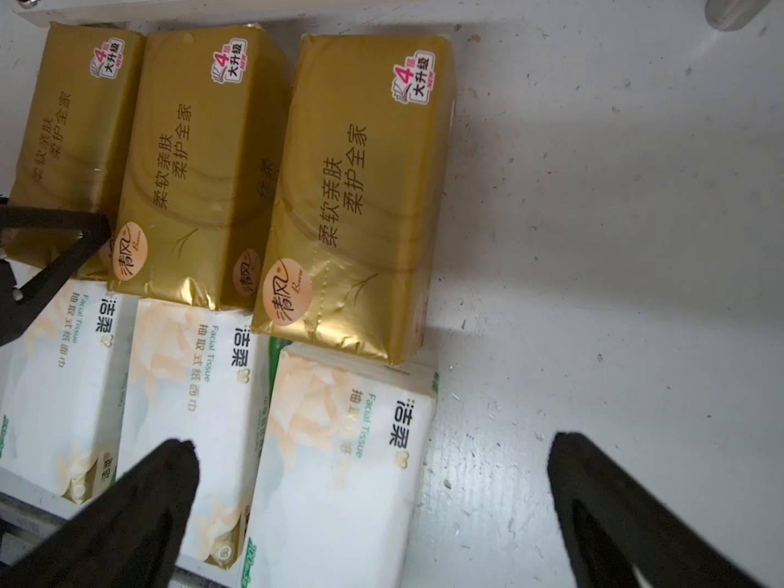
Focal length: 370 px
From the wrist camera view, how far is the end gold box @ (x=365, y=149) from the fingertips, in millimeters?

Roughly 132 millimeters.

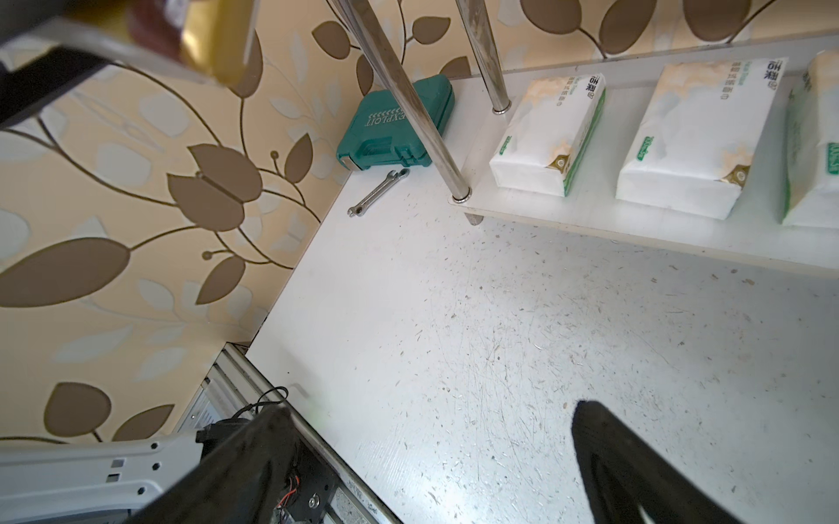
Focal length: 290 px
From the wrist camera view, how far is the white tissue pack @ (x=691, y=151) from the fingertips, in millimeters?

Roughly 308 millimeters.

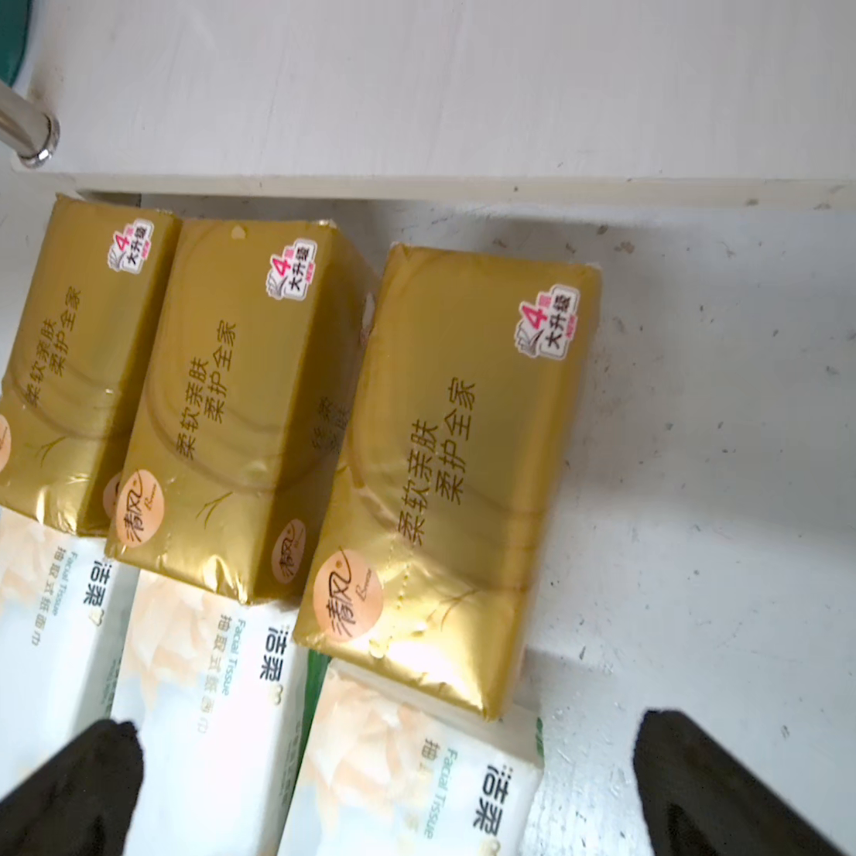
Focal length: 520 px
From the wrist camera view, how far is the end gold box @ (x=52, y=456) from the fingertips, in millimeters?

Roughly 223 millimeters.

